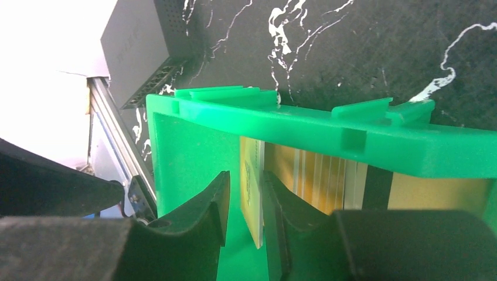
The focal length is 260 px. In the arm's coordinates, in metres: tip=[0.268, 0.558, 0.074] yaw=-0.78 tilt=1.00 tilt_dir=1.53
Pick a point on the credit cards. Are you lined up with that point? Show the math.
Credit cards: pixel (310, 175)
Spot straight below the gripper: (275, 161)
Gap right in the picture ≈ 0.026 m
Gap up in the picture ≈ -0.005 m
Picture right, in the arm's axes = (cos(yaw), sin(yaw)) = (cos(-0.78), sin(-0.78)) = (0.711, -0.703)
Picture up, in the arm's axes = (-sin(yaw), cos(yaw)) = (0.703, 0.711)
Move = gap right · picture right + gap up · picture up = 0.026 · (0.711, -0.703) + (-0.005) · (0.703, 0.711) = (0.015, -0.022) m
Target = tip + move = (0.268, 0.558) + (0.015, -0.022) = (0.283, 0.536) m
Distance to move = √(0.015² + (-0.022)²) = 0.027 m
Lined up (within 0.02 m)? 0.027 ≥ 0.02, so no
